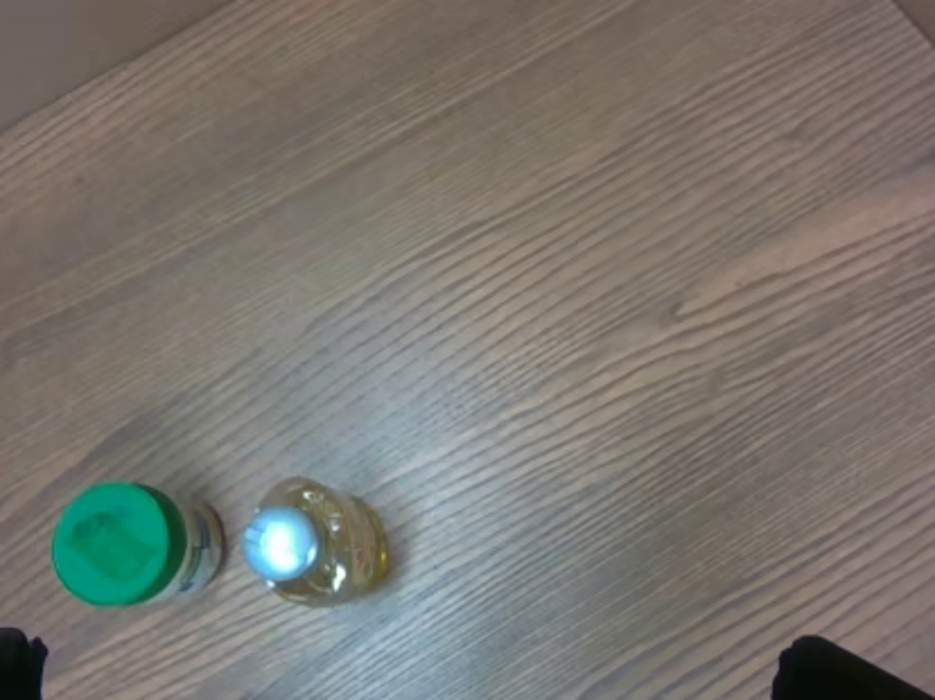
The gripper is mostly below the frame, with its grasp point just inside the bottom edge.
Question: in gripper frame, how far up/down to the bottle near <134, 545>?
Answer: 15.7 cm down

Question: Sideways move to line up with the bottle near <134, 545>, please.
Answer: 15.6 cm to the left

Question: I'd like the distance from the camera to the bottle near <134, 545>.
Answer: approximately 38.6 cm

